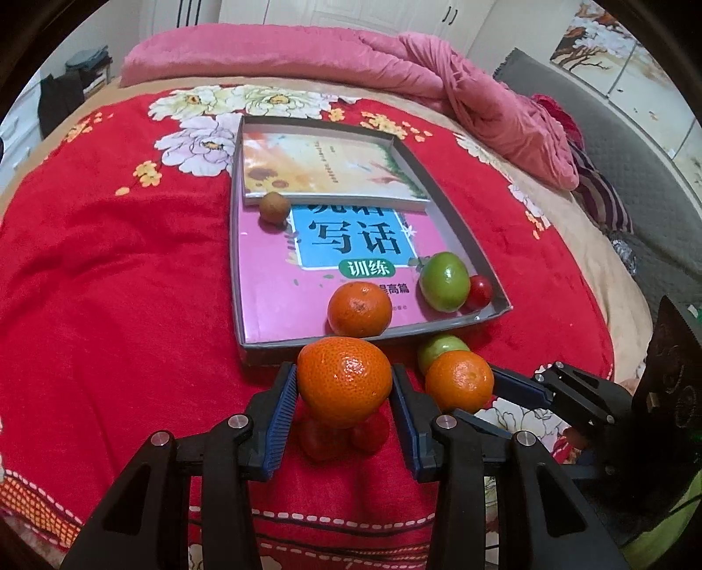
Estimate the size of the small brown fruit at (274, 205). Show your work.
Physical span ≈ 2.7 cm
Opposite edges: (268, 225), (279, 193)
Apparent span = √((279 - 268)² + (225 - 193)²) = 34 px
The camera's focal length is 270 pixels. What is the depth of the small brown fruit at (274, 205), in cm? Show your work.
Depth = focal length × physical span / apparent span = 270 × 2.7 / 34 = 21.4 cm
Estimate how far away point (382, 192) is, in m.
0.269
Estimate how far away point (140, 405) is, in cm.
12.0
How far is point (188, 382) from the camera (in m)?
0.138
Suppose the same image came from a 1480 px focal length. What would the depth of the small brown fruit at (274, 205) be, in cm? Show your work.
Depth = focal length × physical span / apparent span = 1480 × 2.7 / 34 = 117.5 cm
